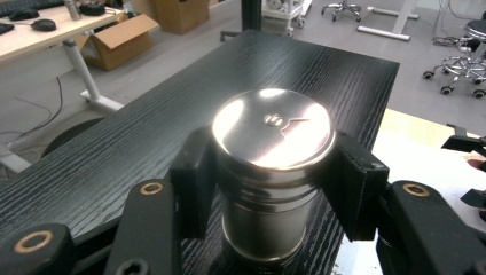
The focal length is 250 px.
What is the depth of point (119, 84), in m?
1.853
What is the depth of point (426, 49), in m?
2.272
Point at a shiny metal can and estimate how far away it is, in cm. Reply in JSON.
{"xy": [274, 132], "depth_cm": 8.0}
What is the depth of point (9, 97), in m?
1.260
